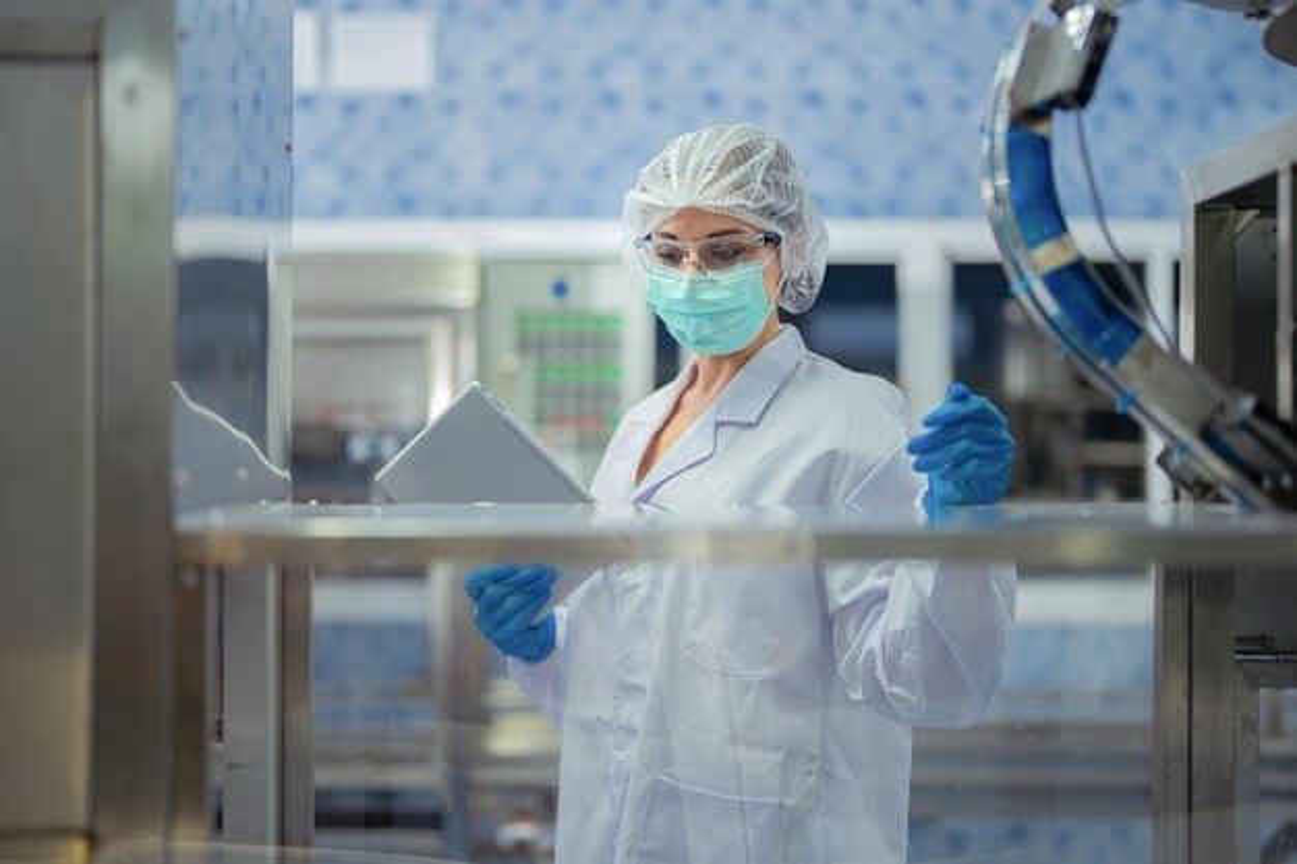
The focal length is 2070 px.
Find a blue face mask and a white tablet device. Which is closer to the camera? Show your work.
Blue face mask: pixel (711, 307), depth ≈ 243.2 cm
White tablet device: pixel (475, 461), depth ≈ 196.4 cm
Depths: 196.4 < 243.2
Closer to the camera: white tablet device
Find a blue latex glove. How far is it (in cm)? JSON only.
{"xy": [964, 450], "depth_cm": 200.1}
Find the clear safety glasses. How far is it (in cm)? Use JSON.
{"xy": [707, 251], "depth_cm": 247.0}
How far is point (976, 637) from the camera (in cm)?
214.5
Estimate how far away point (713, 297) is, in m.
2.422
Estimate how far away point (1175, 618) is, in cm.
222.0
